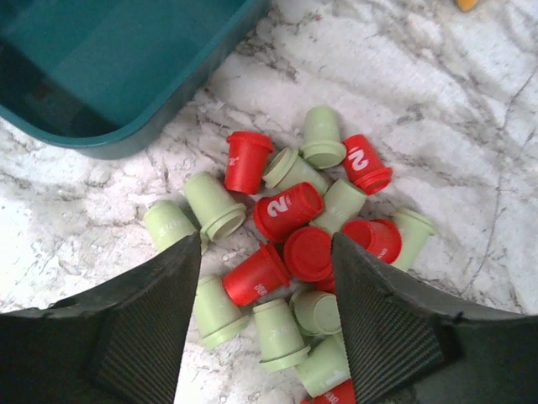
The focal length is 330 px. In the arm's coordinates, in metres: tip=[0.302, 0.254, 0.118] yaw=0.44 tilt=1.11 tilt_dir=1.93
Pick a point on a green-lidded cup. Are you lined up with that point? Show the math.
Green-lidded cup: pixel (219, 215)
Spot straight below the gripper: (243, 256)
Offset right in the picture ≈ -0.018 m
Offset up in the picture ≈ 0.026 m
Picture right, in the arm's axes = (cos(yaw), sin(yaw)) = (cos(0.44), sin(0.44)) = (0.905, 0.426)
Picture up, in the arm's axes = (-sin(yaw), cos(yaw)) = (-0.426, 0.905)
Move = offset right × picture right + offset up × picture up = -0.018 × (0.905, 0.426) + 0.026 × (-0.426, 0.905) = (-0.027, 0.016) m
Target = tip + move = (0.302, 0.254) + (-0.027, 0.016) = (0.275, 0.270) m
Length of the move = √((-0.027)² + 0.016²) = 0.031 m
Lined up (within 0.02 m)? 0.031 ≥ 0.02, so no
